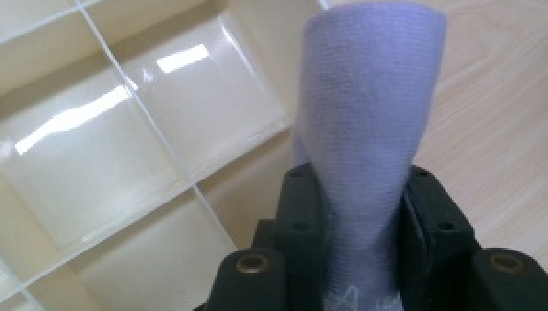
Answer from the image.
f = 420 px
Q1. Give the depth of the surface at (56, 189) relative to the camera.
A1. About 172 mm

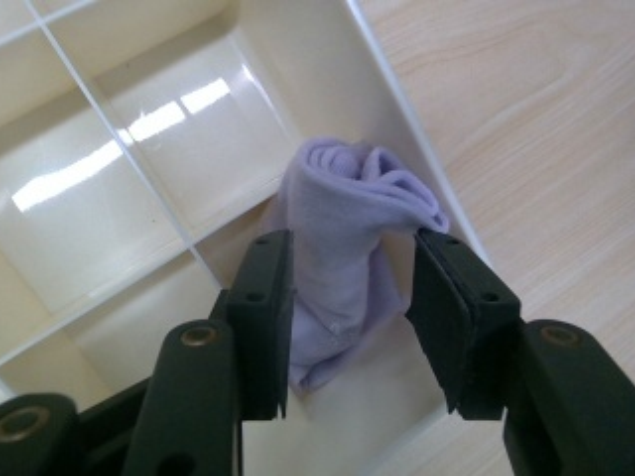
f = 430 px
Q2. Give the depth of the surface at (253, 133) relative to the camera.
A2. About 162 mm

